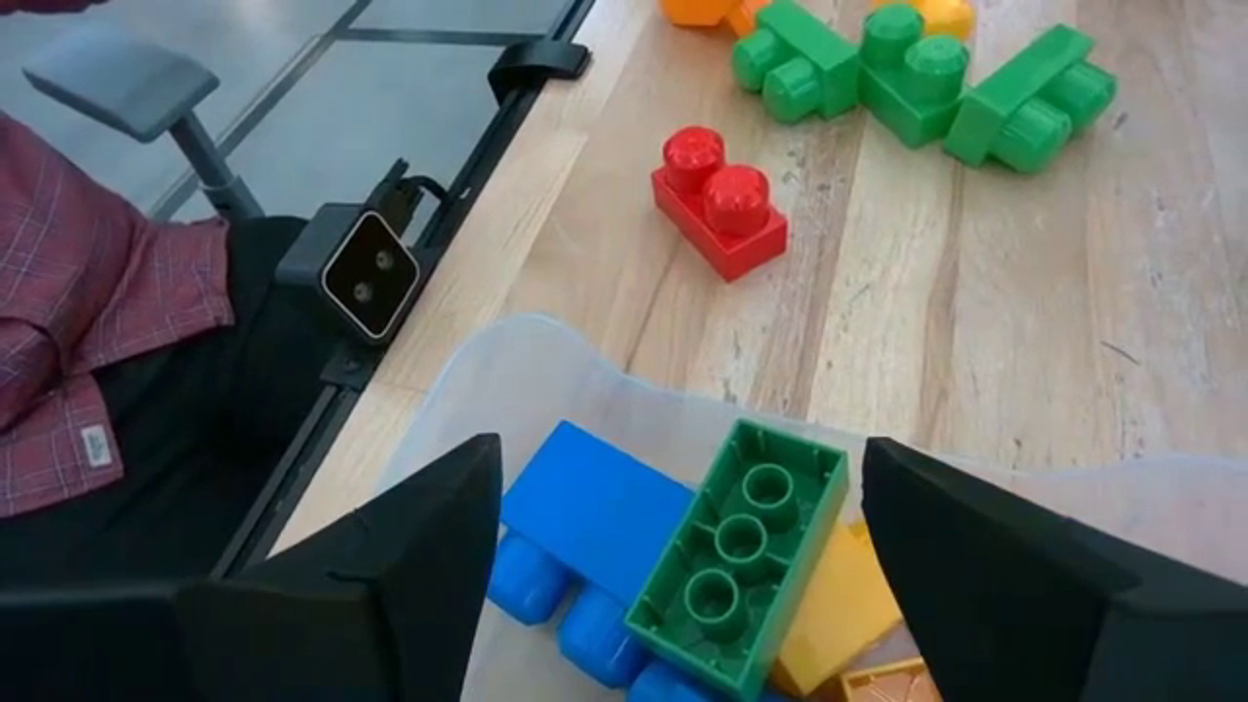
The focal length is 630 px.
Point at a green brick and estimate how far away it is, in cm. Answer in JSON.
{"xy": [1046, 94], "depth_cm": 26.5}
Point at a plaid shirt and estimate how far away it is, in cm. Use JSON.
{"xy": [110, 275], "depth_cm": 54.2}
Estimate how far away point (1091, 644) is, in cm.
6.1
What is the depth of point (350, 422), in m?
0.27
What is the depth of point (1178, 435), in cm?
20.6
